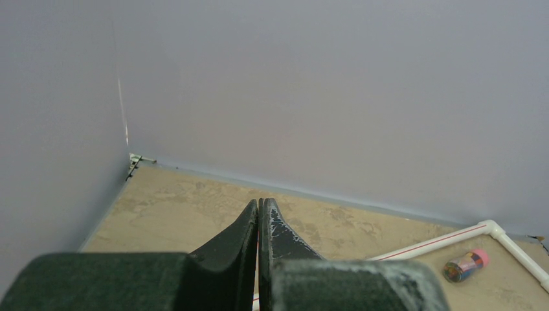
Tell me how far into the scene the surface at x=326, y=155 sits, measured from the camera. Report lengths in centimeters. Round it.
Around 64 cm
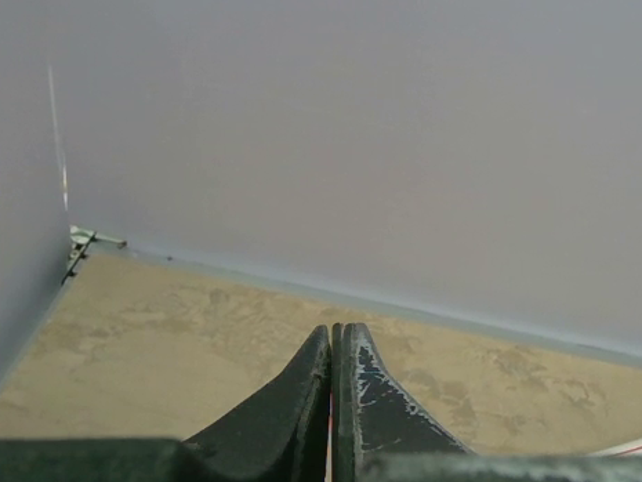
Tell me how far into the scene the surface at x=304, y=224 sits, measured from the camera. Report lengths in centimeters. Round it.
Around 65 cm
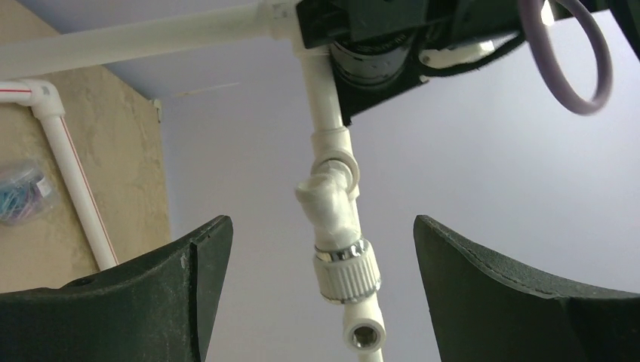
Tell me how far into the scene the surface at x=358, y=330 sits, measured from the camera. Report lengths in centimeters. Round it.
Around 30 cm
